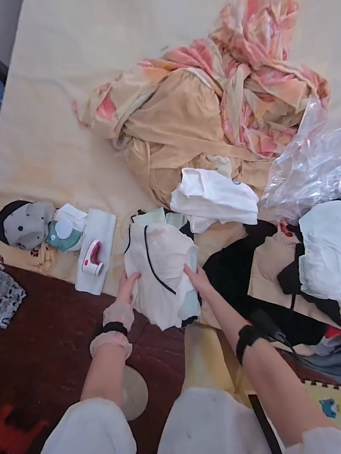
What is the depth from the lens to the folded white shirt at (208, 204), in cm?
57.5
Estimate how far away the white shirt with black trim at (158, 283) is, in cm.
58.5
